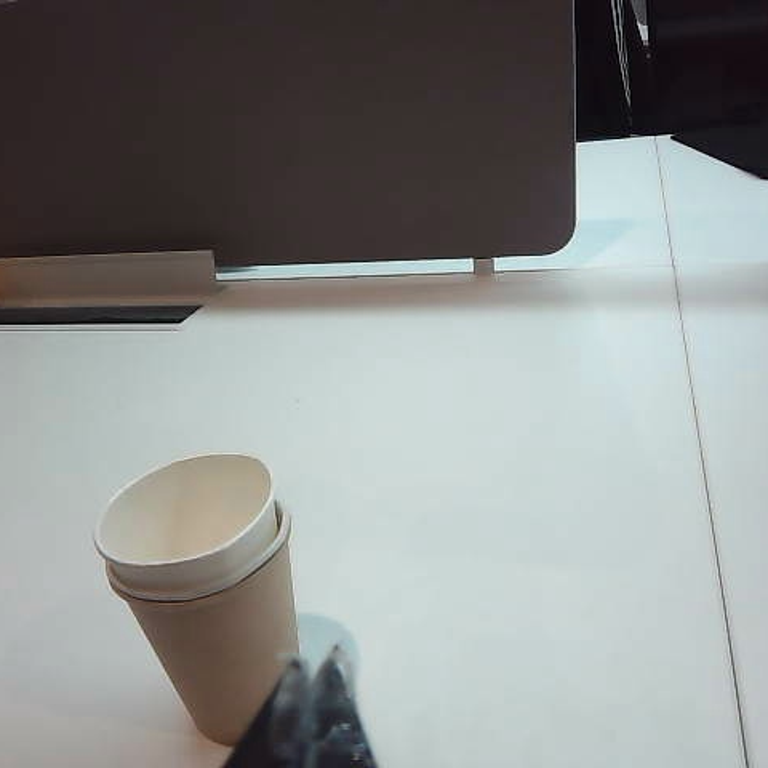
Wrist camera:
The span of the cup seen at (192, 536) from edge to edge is 6.6 centimeters.
